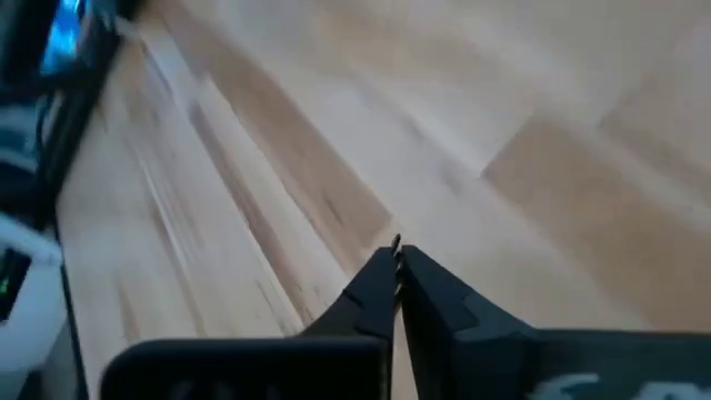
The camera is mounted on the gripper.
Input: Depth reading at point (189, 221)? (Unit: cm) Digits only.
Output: 30.5
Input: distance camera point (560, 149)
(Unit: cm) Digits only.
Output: 14.3
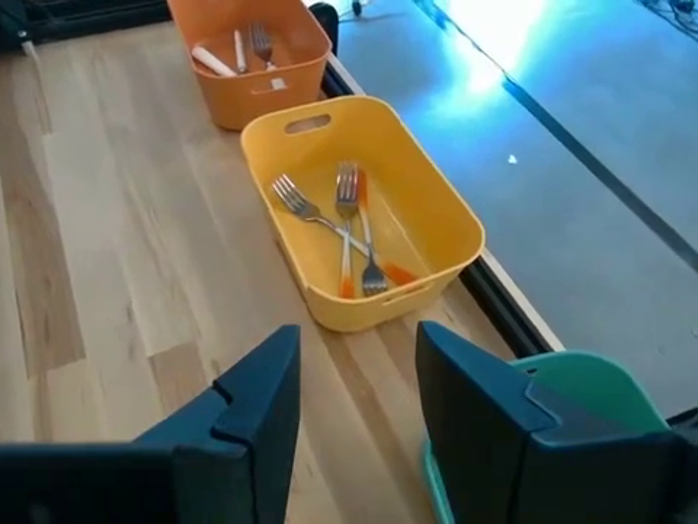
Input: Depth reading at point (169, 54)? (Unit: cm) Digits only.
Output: 58.4
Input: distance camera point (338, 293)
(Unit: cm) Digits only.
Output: 41.3
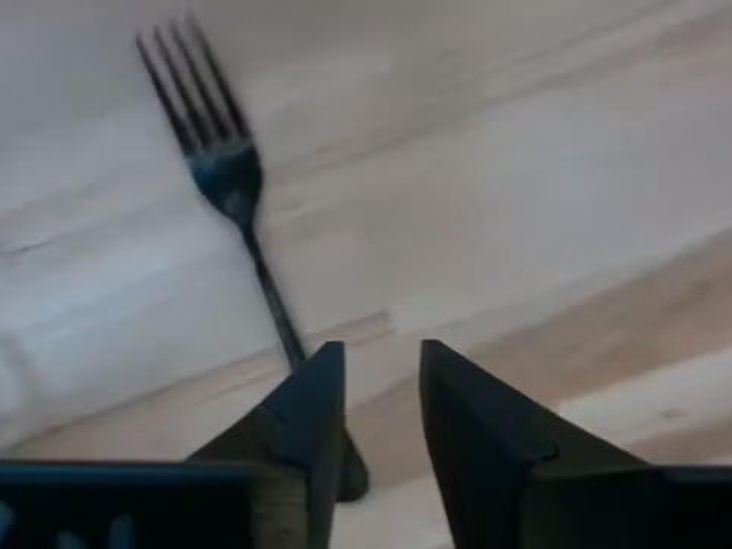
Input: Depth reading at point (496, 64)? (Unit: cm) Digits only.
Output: 16.9
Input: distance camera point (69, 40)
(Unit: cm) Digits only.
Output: 15.7
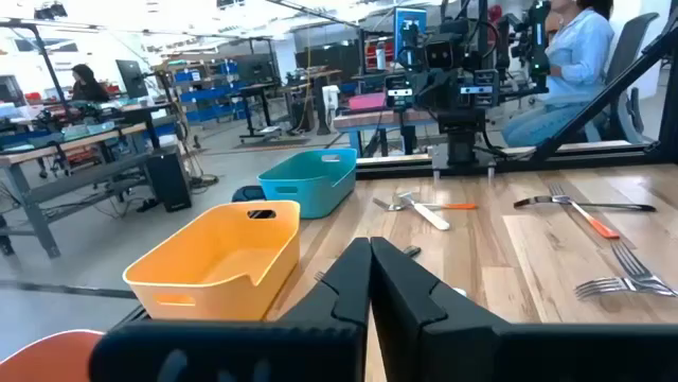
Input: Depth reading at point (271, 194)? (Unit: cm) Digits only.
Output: 58.9
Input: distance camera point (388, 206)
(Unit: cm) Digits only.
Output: 62.6
